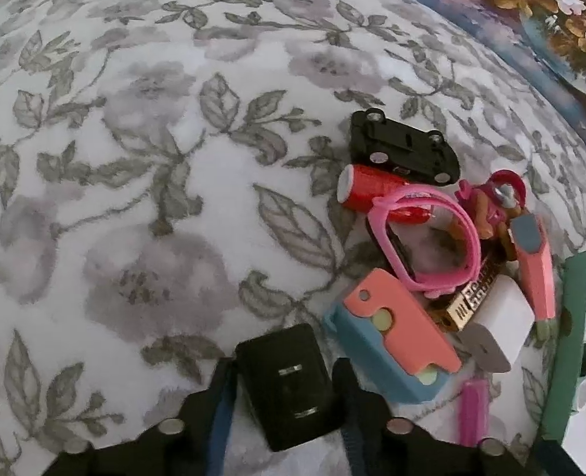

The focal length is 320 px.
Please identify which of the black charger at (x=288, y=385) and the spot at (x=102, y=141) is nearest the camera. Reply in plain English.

The black charger at (x=288, y=385), by the look of it.

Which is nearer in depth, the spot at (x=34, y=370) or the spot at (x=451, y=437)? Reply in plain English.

The spot at (x=34, y=370) is closest.

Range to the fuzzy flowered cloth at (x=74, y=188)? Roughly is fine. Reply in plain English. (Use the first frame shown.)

It's about 15 centimeters away.

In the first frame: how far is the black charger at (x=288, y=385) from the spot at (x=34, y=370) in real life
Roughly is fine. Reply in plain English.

roughly 13 centimeters

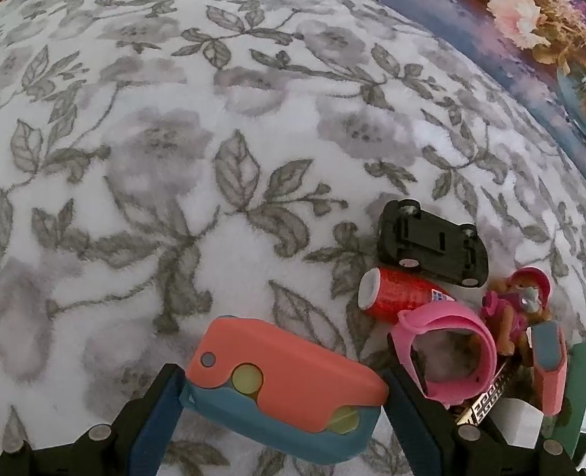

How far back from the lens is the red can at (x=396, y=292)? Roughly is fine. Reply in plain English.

Depth: 14 centimeters.

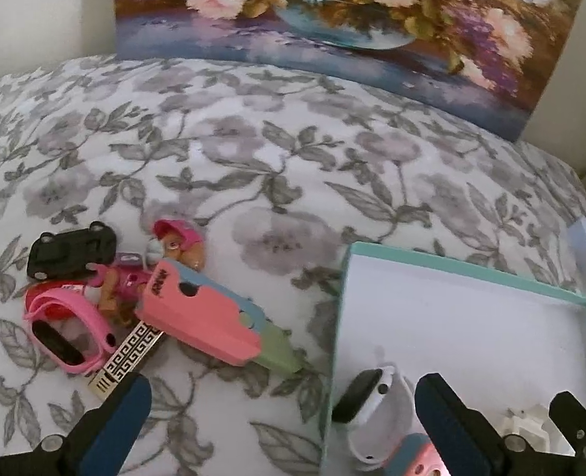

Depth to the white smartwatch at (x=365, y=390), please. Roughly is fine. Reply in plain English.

That's 15 centimeters.

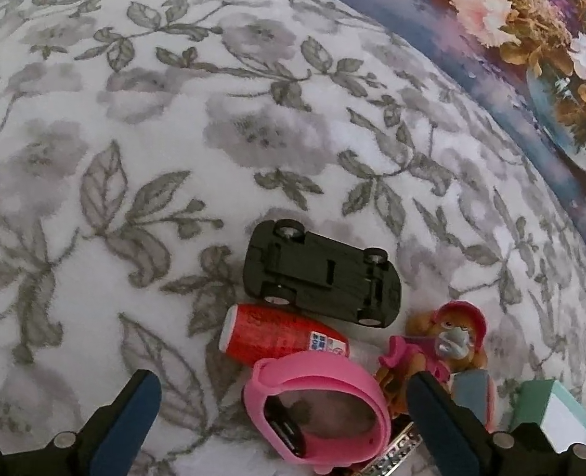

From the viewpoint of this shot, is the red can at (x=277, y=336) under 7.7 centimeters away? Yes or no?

no

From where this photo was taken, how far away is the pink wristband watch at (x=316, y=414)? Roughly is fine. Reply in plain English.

I'd estimate 13 centimeters.

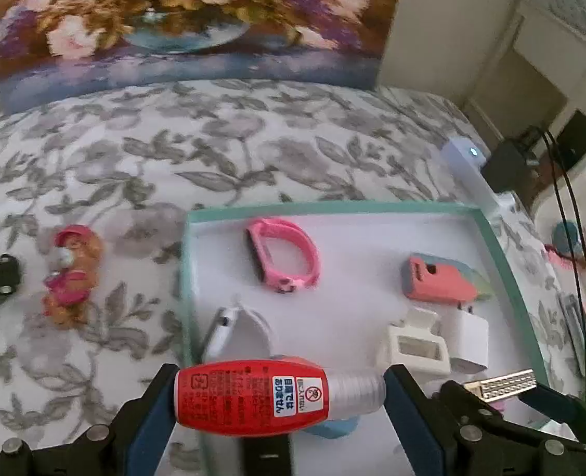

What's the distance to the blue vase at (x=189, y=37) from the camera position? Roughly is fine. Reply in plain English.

36 centimeters.

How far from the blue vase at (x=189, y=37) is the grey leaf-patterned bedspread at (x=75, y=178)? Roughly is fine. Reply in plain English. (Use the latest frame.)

Looks like 24 centimeters.

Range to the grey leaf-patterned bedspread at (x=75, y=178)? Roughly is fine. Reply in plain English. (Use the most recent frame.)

Approximately 28 centimeters.

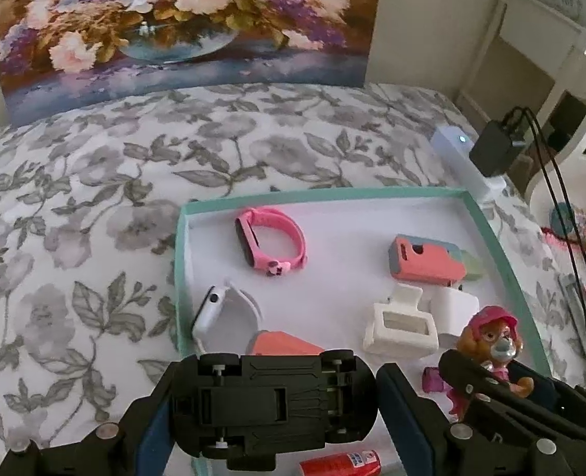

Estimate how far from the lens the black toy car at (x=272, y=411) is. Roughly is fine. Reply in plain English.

9 centimeters, roughly.

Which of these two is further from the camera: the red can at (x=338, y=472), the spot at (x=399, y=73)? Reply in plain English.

The spot at (x=399, y=73).

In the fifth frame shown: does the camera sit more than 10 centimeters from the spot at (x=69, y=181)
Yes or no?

yes

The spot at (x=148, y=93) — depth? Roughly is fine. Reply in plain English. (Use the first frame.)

It's about 18 centimeters away.

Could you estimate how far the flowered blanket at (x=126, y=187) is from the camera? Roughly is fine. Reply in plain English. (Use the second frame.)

It's roughly 15 centimeters from the lens.

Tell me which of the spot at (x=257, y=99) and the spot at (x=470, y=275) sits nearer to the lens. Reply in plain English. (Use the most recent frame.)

Looks like the spot at (x=470, y=275).

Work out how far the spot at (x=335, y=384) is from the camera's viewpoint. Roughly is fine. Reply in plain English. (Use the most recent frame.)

Its depth is about 10 centimeters.

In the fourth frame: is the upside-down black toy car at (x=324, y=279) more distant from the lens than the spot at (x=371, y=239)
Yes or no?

no

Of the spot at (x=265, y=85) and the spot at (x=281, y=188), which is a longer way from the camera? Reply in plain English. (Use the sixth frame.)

The spot at (x=265, y=85) is farther.

